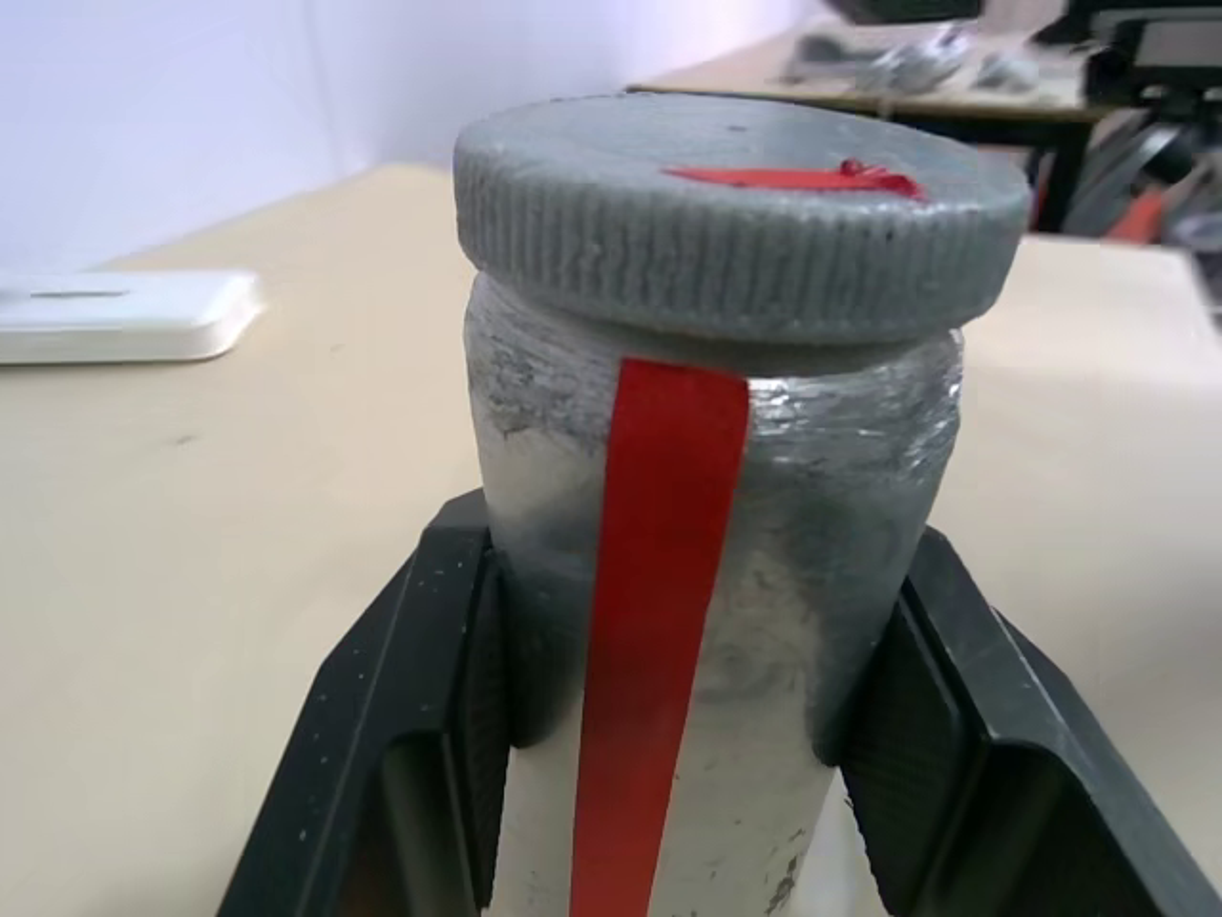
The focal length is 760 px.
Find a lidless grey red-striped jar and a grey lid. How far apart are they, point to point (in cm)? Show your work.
Lidless grey red-striped jar: pixel (829, 297), depth ≈ 5.2 cm
Grey lid: pixel (562, 180), depth ≈ 5.3 cm
Offset in the image plane ≈ 2.0 cm
Depth offset = 5.3 − 5.2 = 0.1 cm
Total distance = √(offset in the image plane² + depth offset²) = √(2.0² + 0.1²) = 2.0 cm
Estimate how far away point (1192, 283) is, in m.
0.505
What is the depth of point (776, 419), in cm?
5.5
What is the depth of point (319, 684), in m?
0.062
